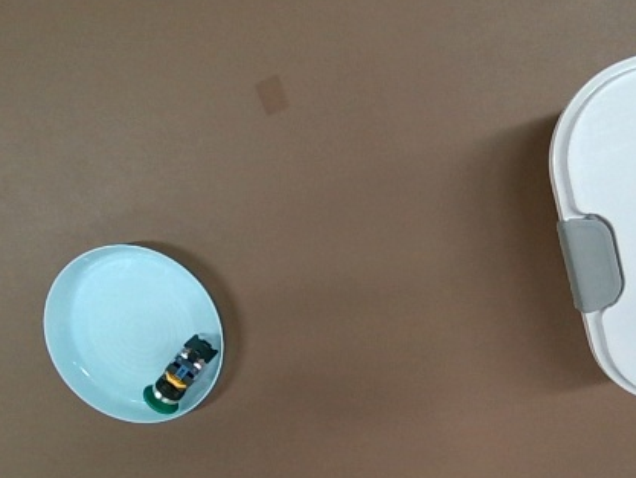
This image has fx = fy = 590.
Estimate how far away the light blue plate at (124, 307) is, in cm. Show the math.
Physical size ≈ 18.5 cm
Edges: (61, 272), (205, 395)
Apparent size = √((205 - 61)² + (395 - 272)²) = 189 px
Distance = focal length × physical size / apparent size = 590 × 18.5 / 189 = 57.8 cm
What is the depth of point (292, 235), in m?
0.564
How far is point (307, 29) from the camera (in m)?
0.517
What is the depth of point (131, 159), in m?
0.558
